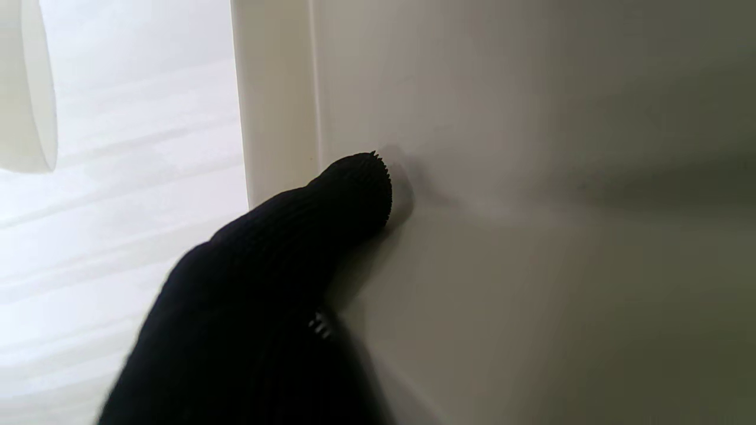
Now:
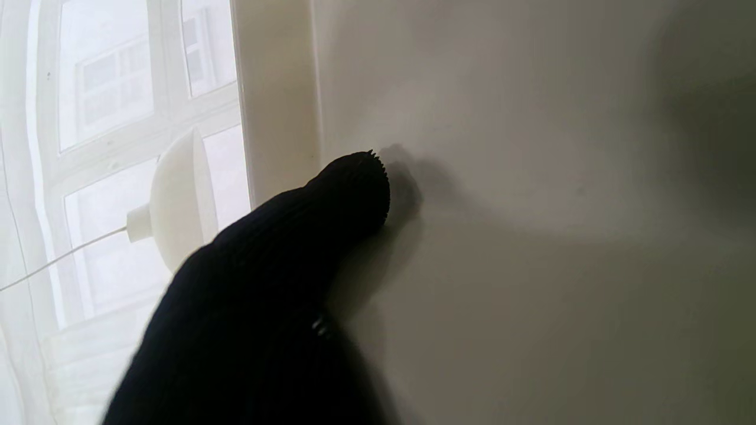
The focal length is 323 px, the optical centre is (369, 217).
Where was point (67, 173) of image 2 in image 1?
out of view
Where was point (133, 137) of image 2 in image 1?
out of view
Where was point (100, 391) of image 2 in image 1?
out of view
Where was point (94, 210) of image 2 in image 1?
out of view
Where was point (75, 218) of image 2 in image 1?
out of view
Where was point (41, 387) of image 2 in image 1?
out of view
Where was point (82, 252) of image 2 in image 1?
out of view
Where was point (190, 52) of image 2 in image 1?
out of view
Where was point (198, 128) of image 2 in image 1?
out of view
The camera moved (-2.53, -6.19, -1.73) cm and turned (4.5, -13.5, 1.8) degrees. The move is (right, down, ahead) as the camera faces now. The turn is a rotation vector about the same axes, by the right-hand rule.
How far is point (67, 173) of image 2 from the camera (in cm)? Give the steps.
Match in image 1: out of view, so can't triangulate
Estimated depth: about 32.8 cm
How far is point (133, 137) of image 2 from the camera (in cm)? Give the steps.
Match in image 1: out of view, so can't triangulate
Estimated depth: about 31.6 cm
